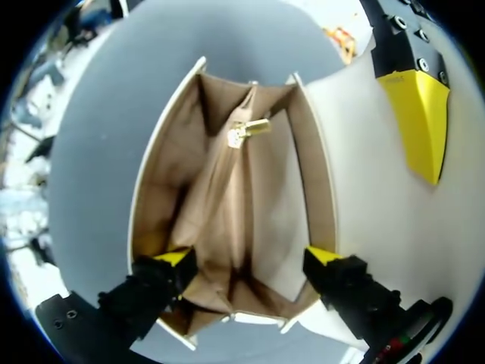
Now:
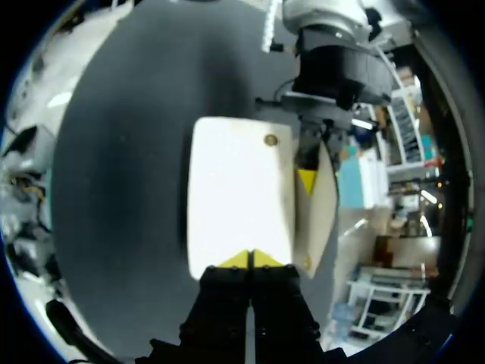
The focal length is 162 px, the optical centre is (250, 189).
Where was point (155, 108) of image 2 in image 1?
[139, 99]
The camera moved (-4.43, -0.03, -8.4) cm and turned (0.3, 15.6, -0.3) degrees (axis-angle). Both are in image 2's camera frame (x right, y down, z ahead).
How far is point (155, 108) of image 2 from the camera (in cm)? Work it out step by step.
In image 1: (139, 99)
Lens distortion: too large to triangulate
Depth by eye ~ 19.6 cm
